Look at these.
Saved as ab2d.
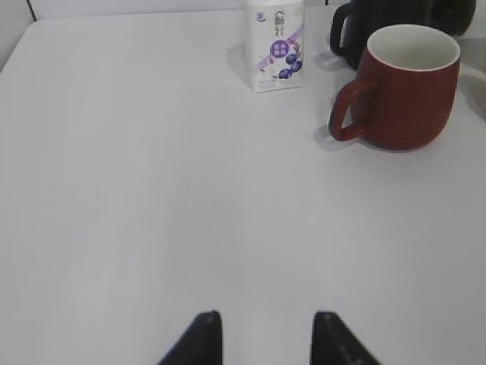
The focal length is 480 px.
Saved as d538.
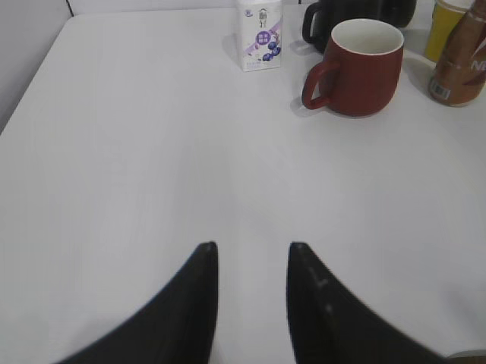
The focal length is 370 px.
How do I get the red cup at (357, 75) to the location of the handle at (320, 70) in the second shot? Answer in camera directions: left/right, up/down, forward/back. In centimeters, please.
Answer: 3.8 centimeters left / 0.7 centimeters up / 0.6 centimeters forward.
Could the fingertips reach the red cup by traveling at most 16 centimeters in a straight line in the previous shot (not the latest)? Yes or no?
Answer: No.
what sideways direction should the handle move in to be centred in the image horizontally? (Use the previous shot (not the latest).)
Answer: Left.
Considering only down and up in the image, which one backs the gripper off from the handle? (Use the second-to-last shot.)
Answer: Down.
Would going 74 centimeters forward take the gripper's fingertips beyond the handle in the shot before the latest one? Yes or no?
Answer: Yes.
